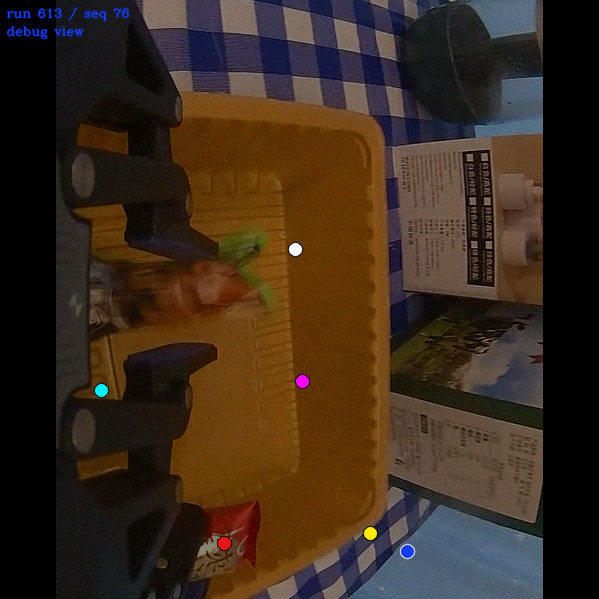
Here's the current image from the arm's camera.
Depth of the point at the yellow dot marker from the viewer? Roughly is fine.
0.41 metres
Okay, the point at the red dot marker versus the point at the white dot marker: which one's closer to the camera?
the point at the red dot marker
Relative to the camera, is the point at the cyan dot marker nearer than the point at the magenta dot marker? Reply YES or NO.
YES
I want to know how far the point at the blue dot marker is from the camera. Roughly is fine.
0.74 metres
